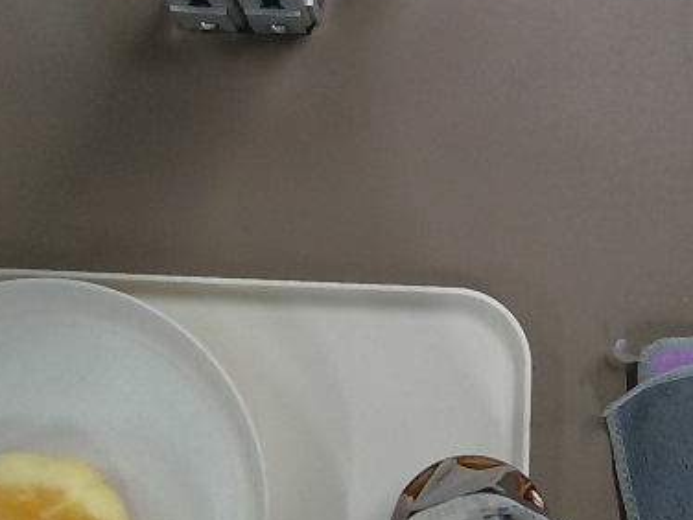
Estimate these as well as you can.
Is the surface at (45,183) more than 170 millimetres from where the picture was taken? Reply YES or NO.

YES

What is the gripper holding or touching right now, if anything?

The gripper doesn't appear to be holding or touching anything.

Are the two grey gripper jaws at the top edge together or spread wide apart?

Close together

Depth reading at the tray at pixel (395,358)? Roughly is fine. Write numbers in words.

three hundred ninety millimetres

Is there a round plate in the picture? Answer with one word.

Yes

What's the distance from my viewpoint to the surface at (89,452)? Roughly is fine. Write numbers in words.

three hundred ninety-six millimetres

